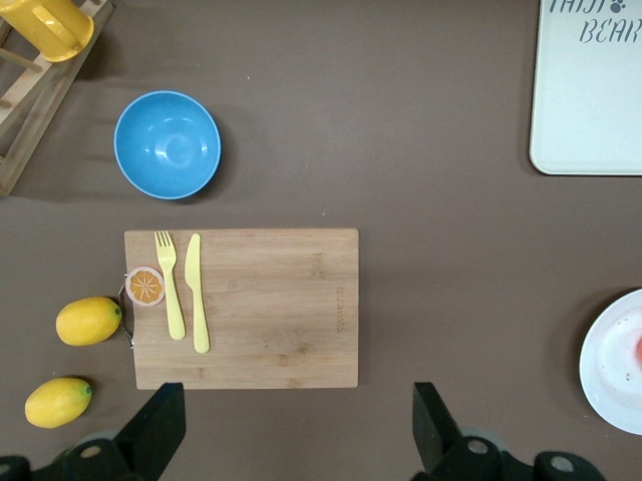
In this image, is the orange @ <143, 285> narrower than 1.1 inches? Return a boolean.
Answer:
False
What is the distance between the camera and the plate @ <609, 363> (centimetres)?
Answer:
About 57.8 centimetres.
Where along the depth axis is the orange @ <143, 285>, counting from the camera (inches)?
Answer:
About 21.7 inches.
